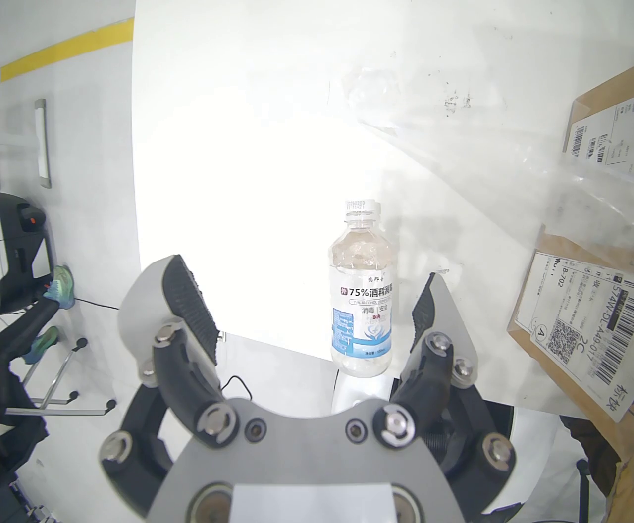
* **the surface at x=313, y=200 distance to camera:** 27.6 cm
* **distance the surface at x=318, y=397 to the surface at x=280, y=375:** 20.6 cm
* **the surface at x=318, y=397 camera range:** 109.1 cm
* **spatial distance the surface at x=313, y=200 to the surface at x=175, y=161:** 20.1 cm
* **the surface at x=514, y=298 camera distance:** 23.6 cm
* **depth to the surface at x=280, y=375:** 111.8 cm
